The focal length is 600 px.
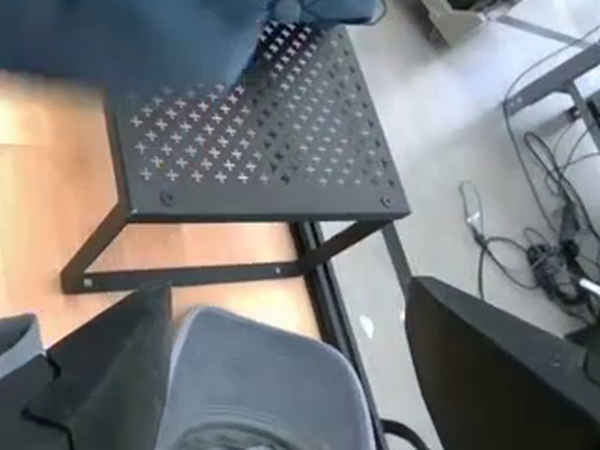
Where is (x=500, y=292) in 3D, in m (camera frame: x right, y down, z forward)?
(0.691, 0.233, 2.193)

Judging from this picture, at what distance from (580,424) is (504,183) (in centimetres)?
259.5

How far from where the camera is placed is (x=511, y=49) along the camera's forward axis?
3101 millimetres

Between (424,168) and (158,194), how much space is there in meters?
1.994

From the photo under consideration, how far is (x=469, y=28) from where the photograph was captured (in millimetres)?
2550

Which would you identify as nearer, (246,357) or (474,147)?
(246,357)

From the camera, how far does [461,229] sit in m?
2.209

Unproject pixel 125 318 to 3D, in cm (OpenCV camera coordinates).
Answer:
(-2.5, 1.3, 8.4)

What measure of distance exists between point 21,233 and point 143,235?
93 millimetres

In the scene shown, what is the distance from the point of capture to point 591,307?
2.439 metres

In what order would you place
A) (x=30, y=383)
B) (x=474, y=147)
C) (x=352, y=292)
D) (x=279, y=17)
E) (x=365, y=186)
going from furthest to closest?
1. (x=474, y=147)
2. (x=352, y=292)
3. (x=365, y=186)
4. (x=279, y=17)
5. (x=30, y=383)

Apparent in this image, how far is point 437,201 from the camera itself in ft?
7.193

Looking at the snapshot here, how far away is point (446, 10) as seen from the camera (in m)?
2.534

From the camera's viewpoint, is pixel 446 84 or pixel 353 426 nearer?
pixel 353 426

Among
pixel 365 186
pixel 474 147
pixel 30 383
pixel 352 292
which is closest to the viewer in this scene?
pixel 30 383

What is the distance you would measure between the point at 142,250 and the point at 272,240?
0.126 meters

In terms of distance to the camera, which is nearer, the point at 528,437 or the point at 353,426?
the point at 528,437

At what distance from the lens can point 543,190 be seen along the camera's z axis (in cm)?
269.7

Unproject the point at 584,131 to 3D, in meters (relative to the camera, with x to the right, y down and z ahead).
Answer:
(1.272, -0.428, 2.844)

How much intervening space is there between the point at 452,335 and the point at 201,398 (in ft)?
1.168

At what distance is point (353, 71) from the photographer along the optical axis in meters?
0.465

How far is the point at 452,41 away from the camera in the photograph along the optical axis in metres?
2.603

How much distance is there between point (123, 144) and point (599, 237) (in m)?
2.769
